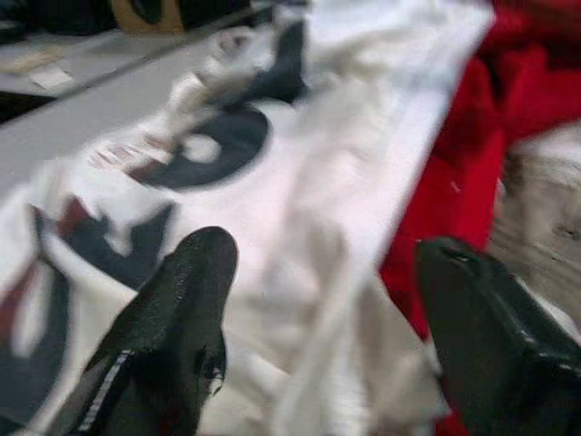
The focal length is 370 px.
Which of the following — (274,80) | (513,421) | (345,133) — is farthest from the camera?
(274,80)

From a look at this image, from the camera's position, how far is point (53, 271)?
6.62 inches

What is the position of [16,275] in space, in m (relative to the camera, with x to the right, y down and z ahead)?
(-0.144, 0.029, 0.190)

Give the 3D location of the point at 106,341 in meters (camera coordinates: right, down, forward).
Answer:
(-0.032, 0.021, 0.062)

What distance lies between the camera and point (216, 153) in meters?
0.189

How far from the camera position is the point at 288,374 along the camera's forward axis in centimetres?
9.8

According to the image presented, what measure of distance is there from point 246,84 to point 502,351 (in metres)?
0.191

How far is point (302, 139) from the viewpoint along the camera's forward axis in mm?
166

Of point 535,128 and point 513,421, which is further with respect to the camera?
point 535,128

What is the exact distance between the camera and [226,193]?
0.162m

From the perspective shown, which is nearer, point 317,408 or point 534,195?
point 317,408

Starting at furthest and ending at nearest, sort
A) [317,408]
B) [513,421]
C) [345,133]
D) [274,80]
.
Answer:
1. [274,80]
2. [345,133]
3. [317,408]
4. [513,421]

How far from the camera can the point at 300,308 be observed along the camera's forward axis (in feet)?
0.346

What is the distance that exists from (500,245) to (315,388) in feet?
0.426

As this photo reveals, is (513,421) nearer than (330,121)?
Yes

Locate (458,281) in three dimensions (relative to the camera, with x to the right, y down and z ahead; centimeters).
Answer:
(3.5, 1.3, 7.8)

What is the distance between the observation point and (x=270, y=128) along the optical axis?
0.597 ft

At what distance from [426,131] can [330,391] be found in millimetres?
100

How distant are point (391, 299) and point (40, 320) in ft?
0.493

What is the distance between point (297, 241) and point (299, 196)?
24 mm

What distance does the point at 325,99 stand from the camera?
17.3cm

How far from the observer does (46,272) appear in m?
0.172

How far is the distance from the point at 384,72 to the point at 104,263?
14.8 centimetres
